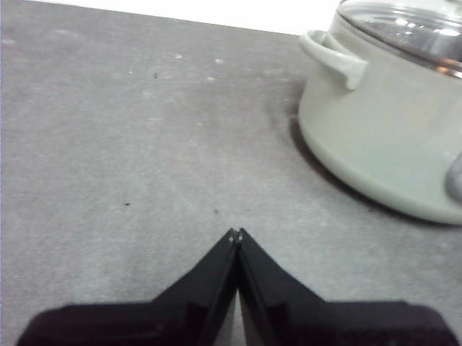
Which way must you shift to be aligned with the pot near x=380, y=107: left or right?
right
From the fingertips, how far forward (along the gripper axis) is the pot, in m? Round it. Digits only.
0.14
